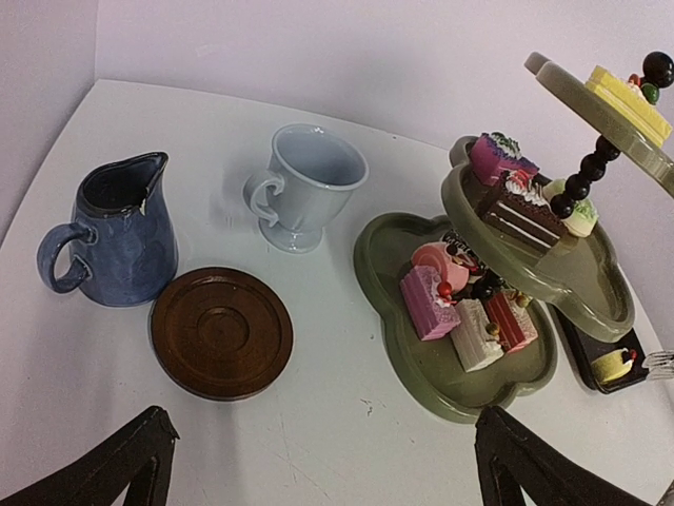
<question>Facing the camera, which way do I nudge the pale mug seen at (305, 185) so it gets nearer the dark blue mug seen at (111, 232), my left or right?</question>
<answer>right</answer>
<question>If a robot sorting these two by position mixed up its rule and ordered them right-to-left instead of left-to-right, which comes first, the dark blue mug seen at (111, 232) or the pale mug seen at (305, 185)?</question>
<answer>the pale mug</answer>
